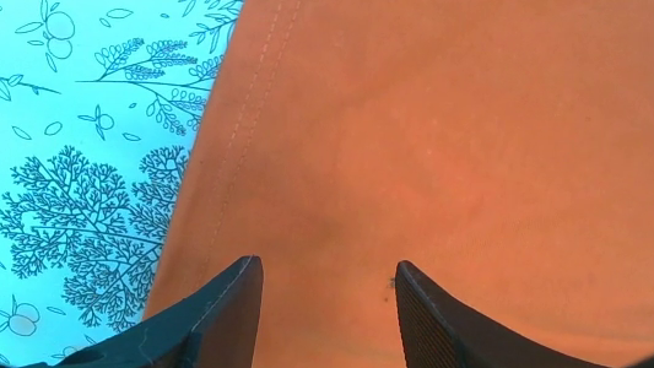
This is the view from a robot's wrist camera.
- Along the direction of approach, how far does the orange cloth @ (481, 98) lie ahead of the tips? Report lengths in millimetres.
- Around 71 mm forward.
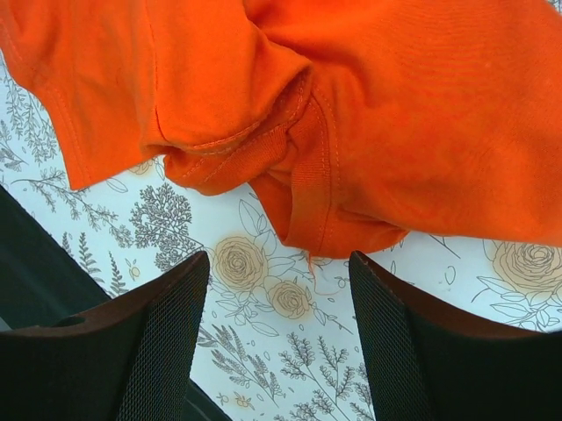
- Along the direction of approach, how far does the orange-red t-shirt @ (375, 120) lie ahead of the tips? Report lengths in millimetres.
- Around 51 mm forward.
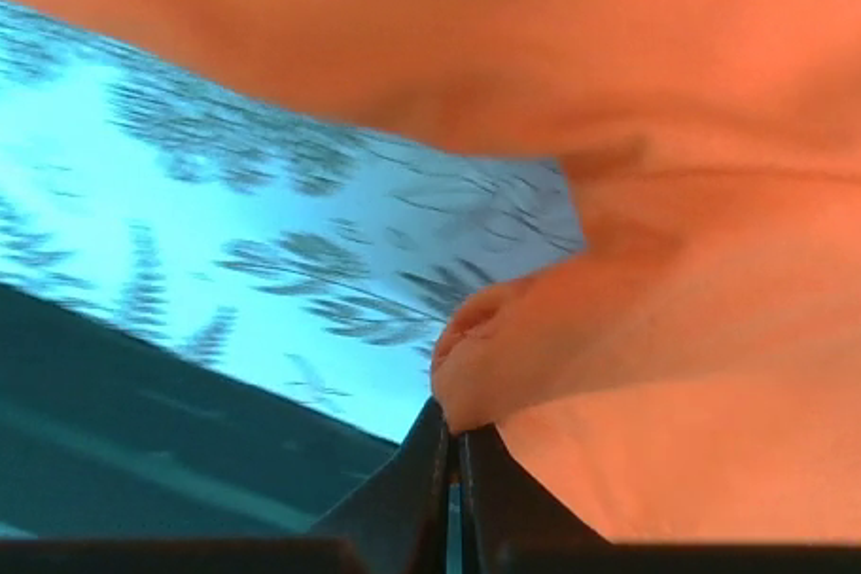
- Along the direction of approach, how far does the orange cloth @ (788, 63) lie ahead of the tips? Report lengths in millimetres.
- Around 30 mm forward.
